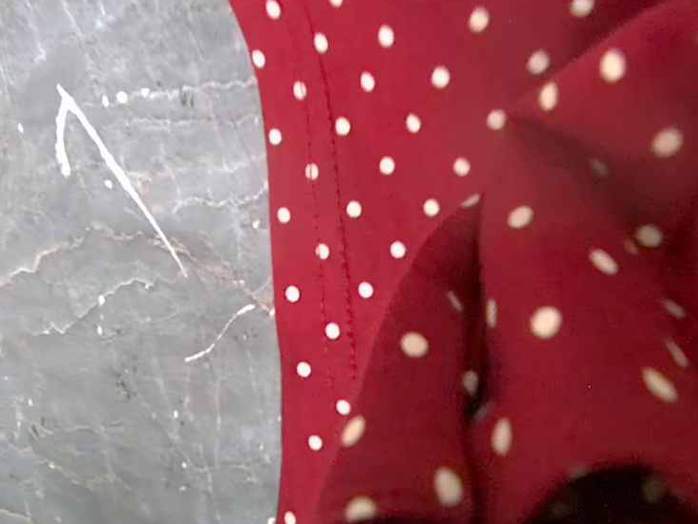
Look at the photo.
Q1. please estimate depth for the point at (60, 19)
I need it in cm. Roughly is fine.
A1. 19

Q2. Which of the point at (38, 511) and the point at (83, 78) is the camera farther from?
A2. point at (38, 511)

Q3. Which is the far one, the point at (166, 378) or the point at (256, 219)?
A3. point at (166, 378)

Q4. Has the point at (60, 106) got more than 38 cm of space between it and the camera? Write 1 for yes and 0 for no.
A4. 0

Q5. How far is the point at (38, 511) to the point at (166, 378)? I need it in cm. Roughly is fine.
A5. 9

